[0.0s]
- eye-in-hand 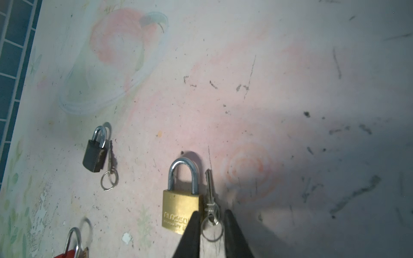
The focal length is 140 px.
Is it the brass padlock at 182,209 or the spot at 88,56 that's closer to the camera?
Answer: The brass padlock at 182,209
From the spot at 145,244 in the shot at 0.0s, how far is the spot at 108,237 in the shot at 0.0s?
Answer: 6.2cm
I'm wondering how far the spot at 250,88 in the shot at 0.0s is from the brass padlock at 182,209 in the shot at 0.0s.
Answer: 9.8cm
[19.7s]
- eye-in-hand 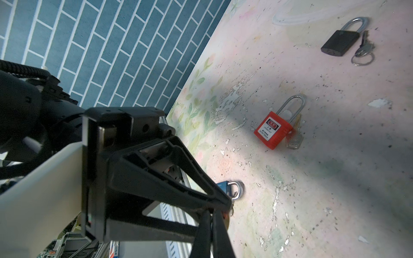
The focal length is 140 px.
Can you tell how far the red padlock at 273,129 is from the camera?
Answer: 22.6cm
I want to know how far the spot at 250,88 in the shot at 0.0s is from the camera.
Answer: 10.5cm
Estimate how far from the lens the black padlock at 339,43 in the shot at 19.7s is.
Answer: 20.6cm
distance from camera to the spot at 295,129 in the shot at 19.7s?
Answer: 22.1cm
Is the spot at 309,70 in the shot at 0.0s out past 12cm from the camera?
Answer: No
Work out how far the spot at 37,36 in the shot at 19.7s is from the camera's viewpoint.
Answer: 44.6cm
